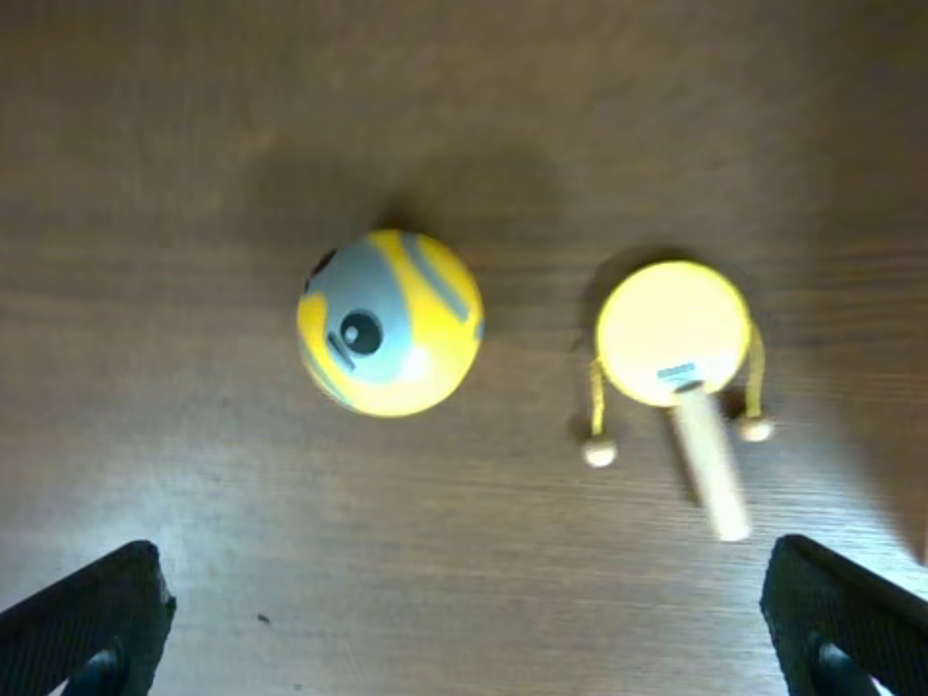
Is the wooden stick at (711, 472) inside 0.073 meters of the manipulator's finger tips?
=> No.
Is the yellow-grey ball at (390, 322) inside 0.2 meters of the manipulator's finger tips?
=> Yes.
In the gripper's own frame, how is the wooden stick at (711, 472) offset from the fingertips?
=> Right by 0.086 meters, down by 0.066 meters, forward by 0.112 meters.
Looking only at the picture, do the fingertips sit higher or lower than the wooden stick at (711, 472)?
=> Lower.
